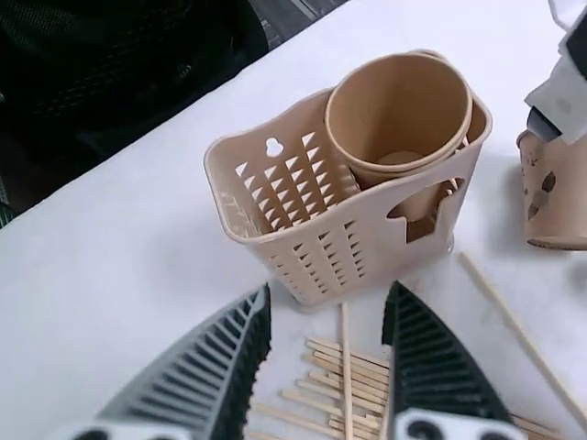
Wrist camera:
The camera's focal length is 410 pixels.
Tell me the distance from the viewpoint to the spot at pixel (x=293, y=284). In cm, please. Round it.
28
depth of the spot at pixel (x=222, y=228) relative to the spot at pixel (x=340, y=135), how much more
In cm, please. Round it.
16
Need depth of the chopsticks at (x=344, y=379) from the camera. In cm, please. Round it.
32
What's the spatial distance between the spot at pixel (x=445, y=354) and the chopsticks at (x=344, y=379)? In cm, please. Round it.
24
what depth is the spot at pixel (x=356, y=65) at
In cm, please. Round it.
44
What distance is the spot at pixel (x=445, y=354) from the camera at? In cm, please. Round it.
10
Depth reading at the spot at pixel (x=461, y=192)? In cm, please. Round it.
25
